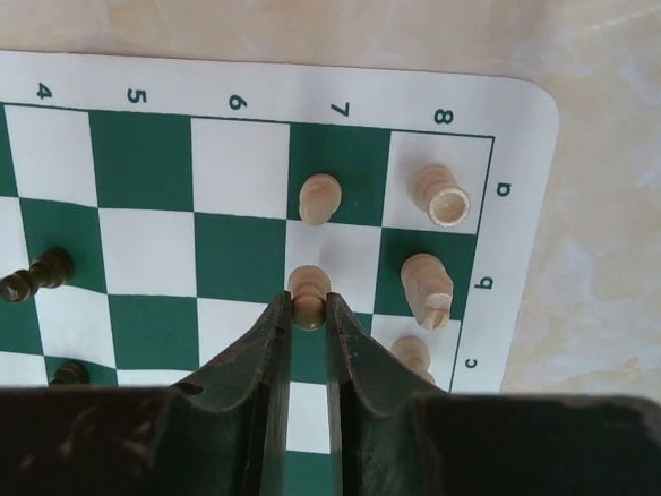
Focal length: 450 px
**what depth is point (x=595, y=336) at
(Unit: metres) Answer in JSON.**
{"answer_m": 0.183}

**How far away from the viewer does point (x=418, y=130) sit in metres? Answer in JSON.**
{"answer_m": 0.160}

**What distance is point (x=180, y=345) from the camera at in metres? Answer in JSON.**
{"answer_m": 0.193}

**From where this photo was taken, how far away is point (x=234, y=279) in metres? Answer in JSON.**
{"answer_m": 0.182}

